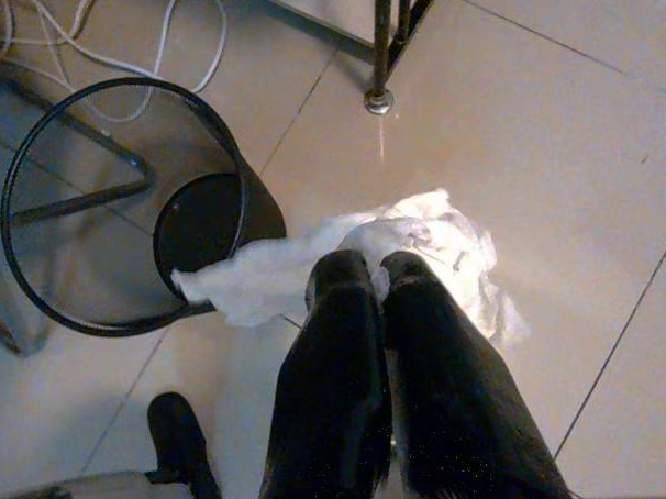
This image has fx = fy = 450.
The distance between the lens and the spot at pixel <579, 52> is 68.2 centimeters.
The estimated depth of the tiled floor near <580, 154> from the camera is 66.1 centimeters.
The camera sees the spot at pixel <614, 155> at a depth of 65.5 centimeters.
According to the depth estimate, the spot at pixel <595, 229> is 64.4 centimeters from the camera.
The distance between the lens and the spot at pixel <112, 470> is 67.1 centimeters.
